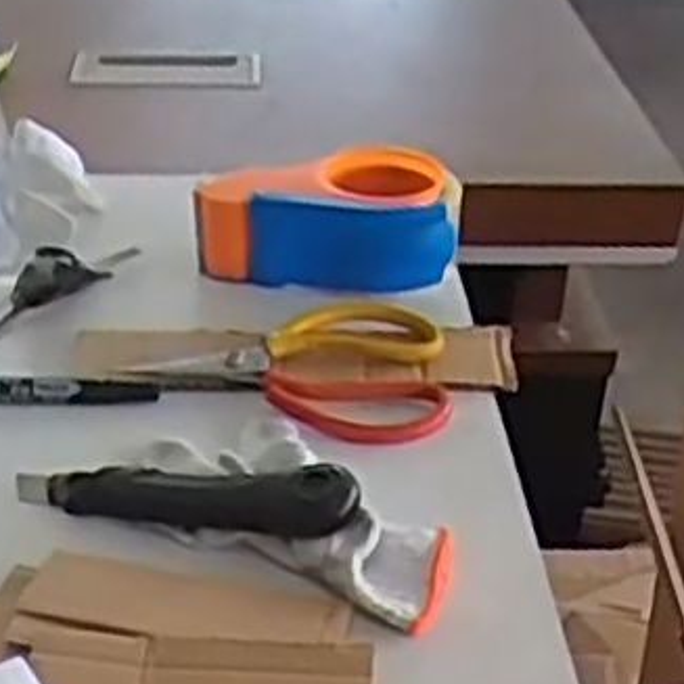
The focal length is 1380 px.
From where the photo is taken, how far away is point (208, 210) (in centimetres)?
83.0

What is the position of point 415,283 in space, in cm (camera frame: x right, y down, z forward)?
(4.4, -3.5, 83.3)

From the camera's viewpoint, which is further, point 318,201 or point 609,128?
point 609,128

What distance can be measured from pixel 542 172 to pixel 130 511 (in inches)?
18.90

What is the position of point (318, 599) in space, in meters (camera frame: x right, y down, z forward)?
(-0.010, 0.110, 0.587)

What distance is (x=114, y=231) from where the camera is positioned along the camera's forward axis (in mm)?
893

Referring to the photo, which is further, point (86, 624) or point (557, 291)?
point (557, 291)

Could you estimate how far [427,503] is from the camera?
65.0cm

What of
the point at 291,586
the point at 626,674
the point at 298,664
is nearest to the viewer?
the point at 298,664

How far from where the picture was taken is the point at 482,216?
3.292 feet

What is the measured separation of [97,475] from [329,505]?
122 mm

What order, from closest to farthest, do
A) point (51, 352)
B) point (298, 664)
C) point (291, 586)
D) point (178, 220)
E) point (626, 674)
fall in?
point (298, 664) < point (291, 586) < point (51, 352) < point (178, 220) < point (626, 674)

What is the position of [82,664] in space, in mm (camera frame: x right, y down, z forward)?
(-106, 132, 555)

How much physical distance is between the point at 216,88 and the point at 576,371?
1.206 ft

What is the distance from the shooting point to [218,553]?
0.635 m

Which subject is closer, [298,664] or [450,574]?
[298,664]

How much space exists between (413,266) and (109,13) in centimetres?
61.6

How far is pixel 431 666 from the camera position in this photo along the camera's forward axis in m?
0.587

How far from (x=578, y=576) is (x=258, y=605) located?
0.577 meters

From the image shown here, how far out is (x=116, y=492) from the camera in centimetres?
64.6

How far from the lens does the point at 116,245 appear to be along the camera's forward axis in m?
0.874

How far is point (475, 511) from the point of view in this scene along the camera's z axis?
2.150ft

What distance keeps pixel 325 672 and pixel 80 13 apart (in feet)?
3.066
